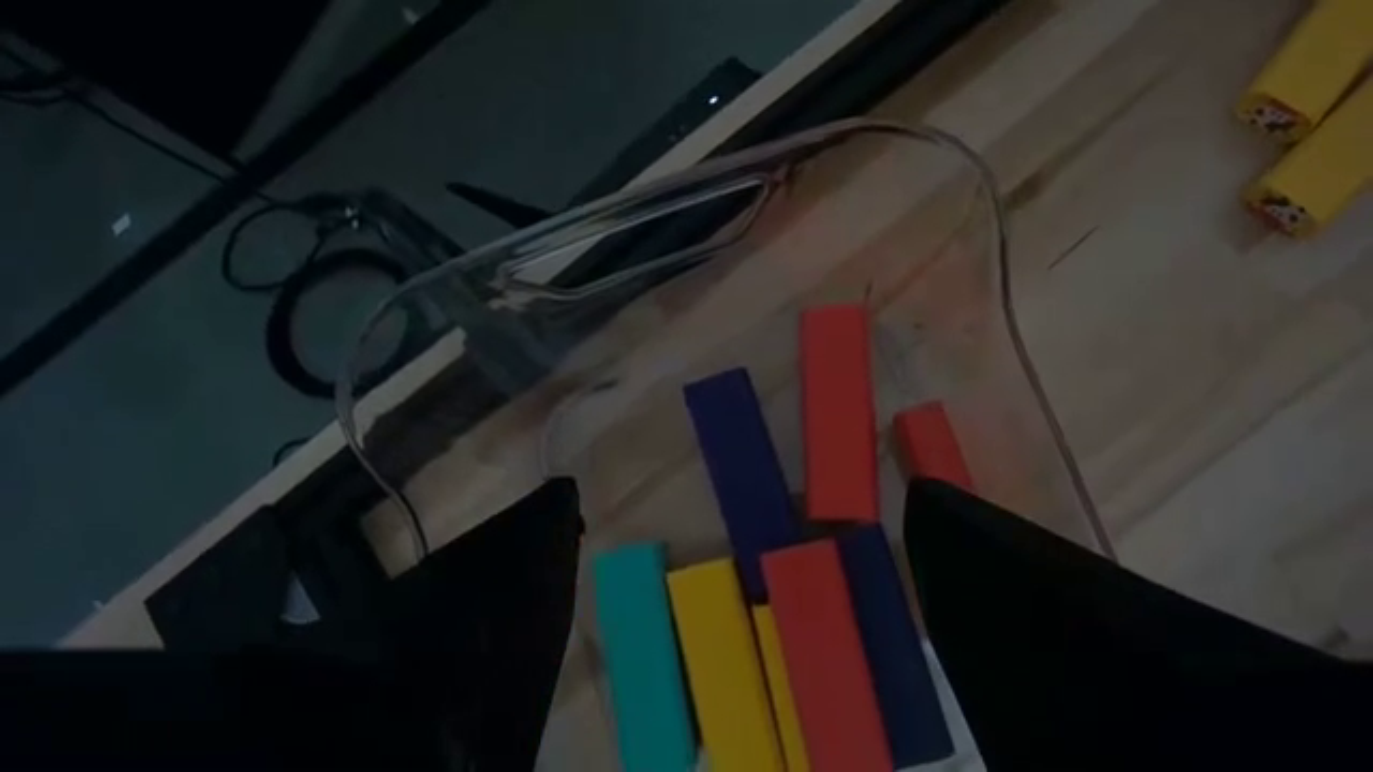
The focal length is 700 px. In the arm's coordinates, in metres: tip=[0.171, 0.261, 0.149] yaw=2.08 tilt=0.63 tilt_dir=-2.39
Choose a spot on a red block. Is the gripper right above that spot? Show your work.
Red block: at (803, 569)
Going straight down, the gripper lands at: (788, 545)
Error right in the image ≈ 0.004 m
Error up in the image ≈ -0.008 m
Image right, in the arm's axes = (cos(yaw), sin(yaw)) = (cos(2.08), sin(2.08)) = (-0.487, 0.873)
Image up, in the arm's axes = (-sin(yaw), cos(yaw)) = (-0.873, -0.487)
Move = error right × image right + error up × image up = 0.004 × (-0.487, 0.873) + (-0.008) × (-0.873, -0.487) = (0.005, 0.007) m
New position = tip + move = (0.171, 0.261) + (0.005, 0.007) = (0.176, 0.268) m
Distance to move = √(0.005² + 0.007²) = 0.009 m
Lined up (within 0.02 m)? 0.009 < 0.02, so yes
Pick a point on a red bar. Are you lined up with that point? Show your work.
Red bar: at (837, 361)
Going straight down, the gripper lands at: (788, 545)
Error right in the image ≈ 0.019 m
Error up in the image ≈ 0.063 m
Image right, in the arm's axes = (cos(yaw), sin(yaw)) = (cos(2.08), sin(2.08)) = (-0.487, 0.873)
Image up, in the arm's axes = (-sin(yaw), cos(yaw)) = (-0.873, -0.487)
Move = error right × image right + error up × image up = 0.019 × (-0.487, 0.873) + 0.063 × (-0.873, -0.487) = (-0.064, -0.014) m
New position = tip + move = (0.171, 0.261) + (-0.064, -0.014) = (0.107, 0.247) m
Distance to move = √((-0.064)² + (-0.014)²) = 0.066 m
Lined up (within 0.02 m)? 0.066 ≥ 0.02, so no
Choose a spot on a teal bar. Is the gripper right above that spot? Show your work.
Teal bar: at (655, 732)
Going straight down, the gripper lands at: (788, 545)
Error right in the image ≈ -0.047 m
Error up in the image ≈ -0.060 m
Image right, in the arm's axes = (cos(yaw), sin(yaw)) = (cos(2.08), sin(2.08)) = (-0.487, 0.873)
Image up, in the arm's axes = (-sin(yaw), cos(yaw)) = (-0.873, -0.487)
Move = error right × image right + error up × image up = -0.047 × (-0.487, 0.873) + (-0.060) × (-0.873, -0.487) = (0.075, -0.012) m
New position = tip + move = (0.171, 0.261) + (0.075, -0.012) = (0.246, 0.249) m
Distance to move = √(0.075² + (-0.012)²) = 0.076 m
Lined up (within 0.02 m)? 0.076 ≥ 0.02, so no
